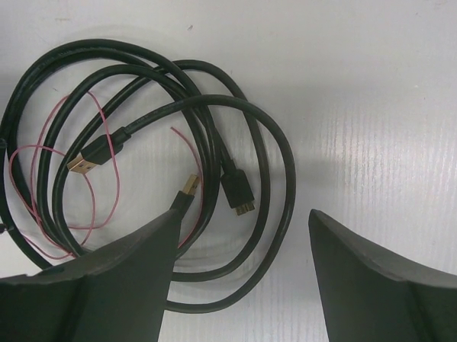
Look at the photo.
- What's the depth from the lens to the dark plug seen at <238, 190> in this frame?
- About 17.7 cm from the camera.
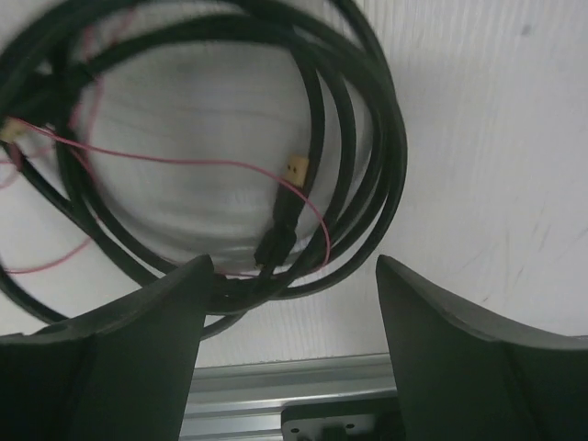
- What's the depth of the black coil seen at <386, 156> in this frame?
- About 14.5 cm from the camera.
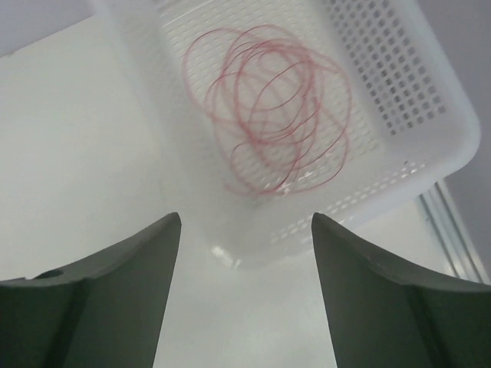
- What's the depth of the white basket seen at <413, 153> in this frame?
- About 32.1 cm from the camera.
